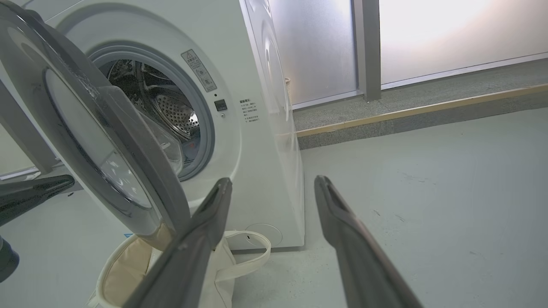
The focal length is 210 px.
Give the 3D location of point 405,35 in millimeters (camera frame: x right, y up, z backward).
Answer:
(738, 650, -1121)

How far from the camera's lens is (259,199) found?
0.552 metres

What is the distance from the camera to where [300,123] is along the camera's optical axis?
4.015 feet

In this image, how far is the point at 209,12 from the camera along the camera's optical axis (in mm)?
351

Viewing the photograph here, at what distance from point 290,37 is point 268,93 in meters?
0.908

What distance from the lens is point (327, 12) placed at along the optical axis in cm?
111.0

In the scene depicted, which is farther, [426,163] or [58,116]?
[426,163]

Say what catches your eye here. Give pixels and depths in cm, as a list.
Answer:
- washing machine door (129, 150): 24.1 cm

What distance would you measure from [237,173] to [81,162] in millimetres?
401

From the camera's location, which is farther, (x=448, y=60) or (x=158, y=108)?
(x=448, y=60)

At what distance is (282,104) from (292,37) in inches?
29.66

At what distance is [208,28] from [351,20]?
3.499 feet

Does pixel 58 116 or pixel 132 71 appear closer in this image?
pixel 58 116

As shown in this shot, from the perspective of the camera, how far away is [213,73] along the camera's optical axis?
416mm

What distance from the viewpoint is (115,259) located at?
53.8cm

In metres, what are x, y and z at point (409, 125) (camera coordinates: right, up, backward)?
(0.720, 0.148, -1.083)

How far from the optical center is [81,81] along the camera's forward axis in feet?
0.717

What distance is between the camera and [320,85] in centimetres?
132.0
